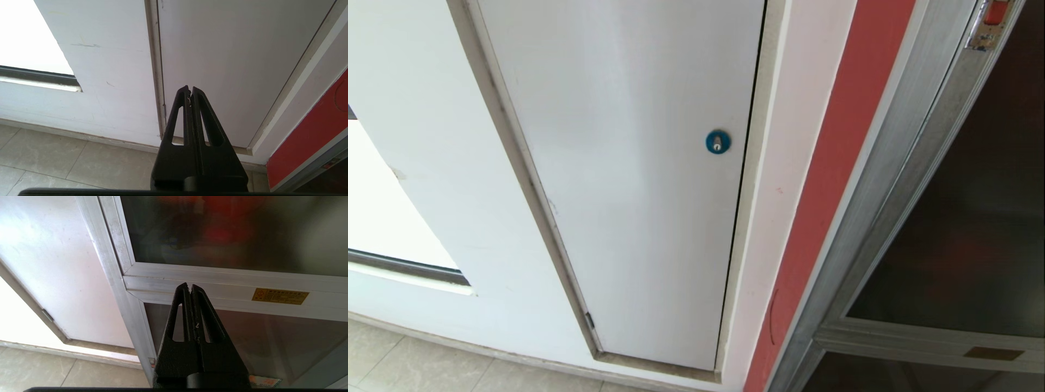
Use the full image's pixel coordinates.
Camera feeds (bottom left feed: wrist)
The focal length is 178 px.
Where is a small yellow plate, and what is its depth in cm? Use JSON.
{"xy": [280, 296], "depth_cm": 32.8}
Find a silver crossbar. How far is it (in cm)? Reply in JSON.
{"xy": [217, 283], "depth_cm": 33.6}
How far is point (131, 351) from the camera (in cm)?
107.4
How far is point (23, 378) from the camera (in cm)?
116.5
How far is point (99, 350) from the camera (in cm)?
110.5
